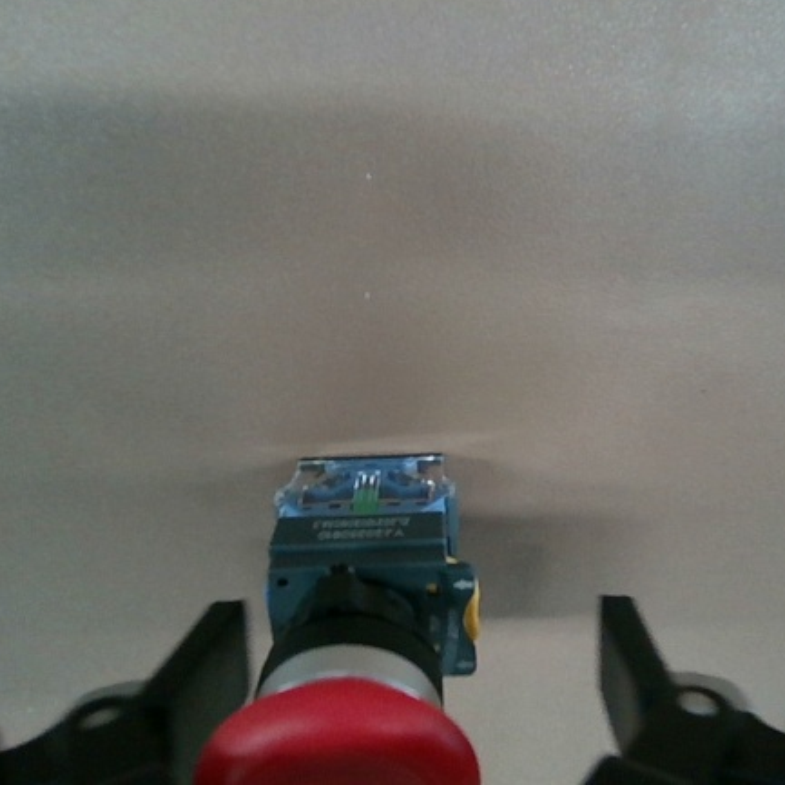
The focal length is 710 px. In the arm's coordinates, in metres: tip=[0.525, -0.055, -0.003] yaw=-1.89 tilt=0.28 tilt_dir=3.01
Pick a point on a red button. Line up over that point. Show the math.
Red button: pixel (329, 731)
Going straight down, the gripper lands at: (425, 599)
Offset right in the image ≈ -0.011 m
Offset up in the image ≈ 0.040 m, ignoring height (the point only appears below the landing spot because of the viewpoint)
Image right, in the arm's axes = (cos(yaw), sin(yaw)) = (cos(-1.89), sin(-1.89)) = (-0.314, -0.949)
Image up, in the arm's axes = (-sin(yaw), cos(yaw)) = (0.949, -0.314)
Move = offset right × image right + offset up × image up = -0.011 × (-0.314, -0.949) + 0.040 × (0.949, -0.314) = (0.041, -0.002) m
Target = tip + move = (0.525, -0.055) + (0.041, -0.002) = (0.566, -0.057) m
Distance to move = √(0.041² + (-0.002)²) = 0.041 m
Lined up before moving (within 0.02 m)? 0.041 ≥ 0.02, so no
